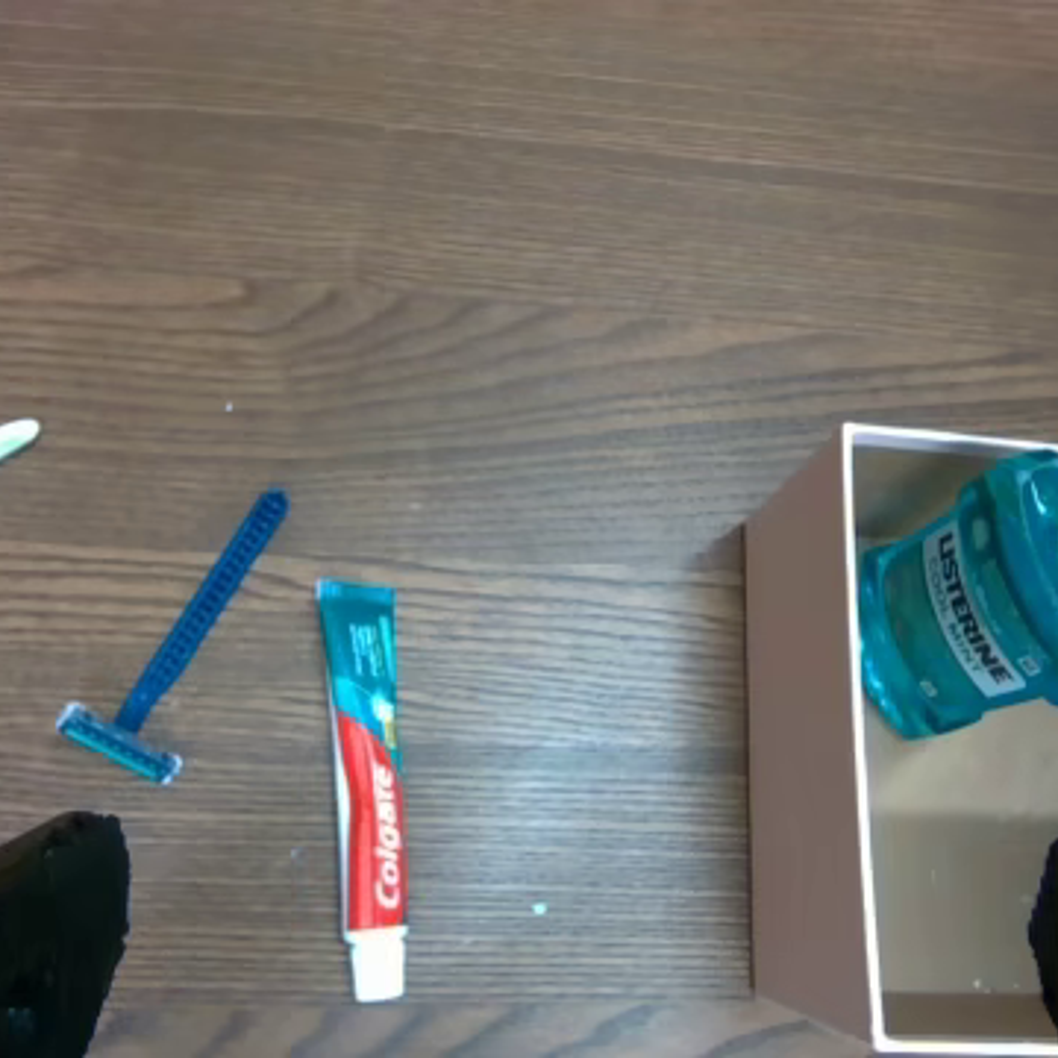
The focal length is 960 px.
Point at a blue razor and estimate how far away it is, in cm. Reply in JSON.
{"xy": [107, 736], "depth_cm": 33.5}
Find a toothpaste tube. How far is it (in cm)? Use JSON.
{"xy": [354, 603], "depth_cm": 35.7}
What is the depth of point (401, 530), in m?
0.383
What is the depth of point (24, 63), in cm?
42.5
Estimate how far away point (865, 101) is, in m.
0.495
